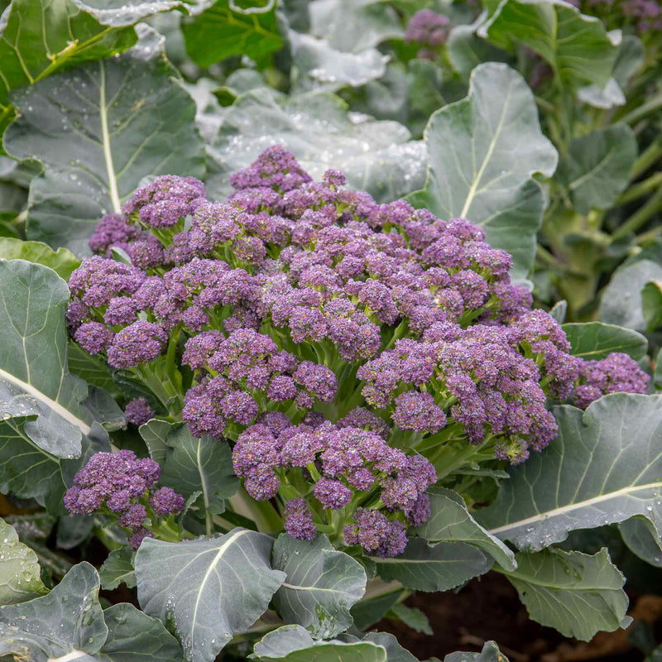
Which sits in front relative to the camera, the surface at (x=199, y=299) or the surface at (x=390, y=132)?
surface at (x=199, y=299)
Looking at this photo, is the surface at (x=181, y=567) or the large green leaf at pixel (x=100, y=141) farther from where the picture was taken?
large green leaf at pixel (x=100, y=141)
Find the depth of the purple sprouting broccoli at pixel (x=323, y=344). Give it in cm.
48.3
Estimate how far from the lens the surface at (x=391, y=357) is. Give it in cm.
47.6
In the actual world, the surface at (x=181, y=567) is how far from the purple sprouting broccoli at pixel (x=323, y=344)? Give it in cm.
11.1
